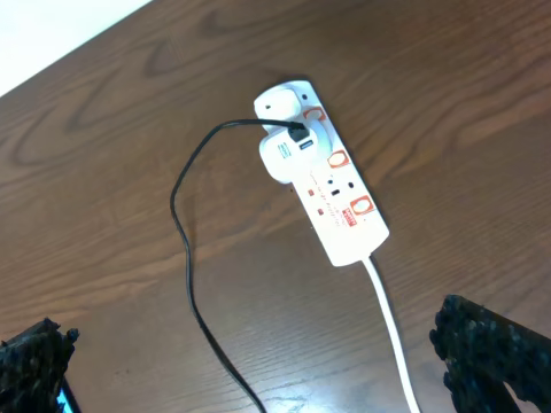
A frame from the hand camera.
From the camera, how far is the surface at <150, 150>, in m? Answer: 0.462 meters
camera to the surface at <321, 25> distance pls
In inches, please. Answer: 17.3 inches
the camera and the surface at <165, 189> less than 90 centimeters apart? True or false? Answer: true
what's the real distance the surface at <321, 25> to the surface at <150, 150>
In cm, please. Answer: 25.5 centimeters
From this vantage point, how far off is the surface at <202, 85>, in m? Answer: 0.458 meters
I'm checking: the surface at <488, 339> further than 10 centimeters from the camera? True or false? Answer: false
